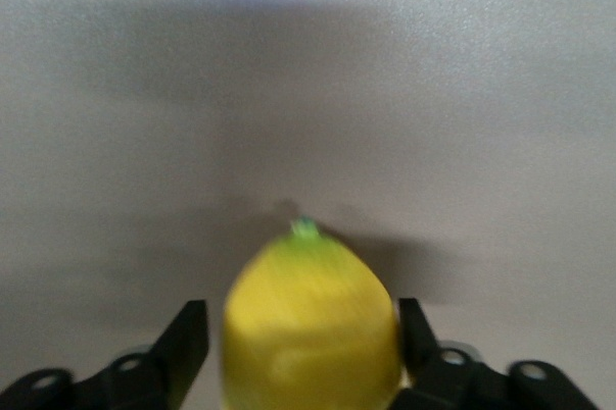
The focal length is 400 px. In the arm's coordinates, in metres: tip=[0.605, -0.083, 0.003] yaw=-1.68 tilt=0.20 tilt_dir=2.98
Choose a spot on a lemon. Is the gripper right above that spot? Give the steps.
Lemon: pixel (306, 323)
Spot straight below the gripper: (303, 310)
Offset right in the image ~ 0.004 m
Offset up in the image ~ 0.025 m, ignoring height (the point only appears below the landing spot because of the viewpoint)
Image right, in the arm's axes = (cos(yaw), sin(yaw)) = (cos(-1.68), sin(-1.68)) = (-0.109, -0.994)
Image up, in the arm's axes = (-sin(yaw), cos(yaw)) = (0.994, -0.109)
Move = offset right * image right + offset up * image up = 0.004 * (-0.109, -0.994) + 0.025 * (0.994, -0.109) = (0.024, -0.007) m
Goal = tip + move = (0.605, -0.083) + (0.024, -0.007) = (0.629, -0.090) m
Distance to move = sqrt(0.024**2 + (-0.007)**2) = 0.025 m
Lined up (within 0.02 m)? 0.025 >= 0.02, so no
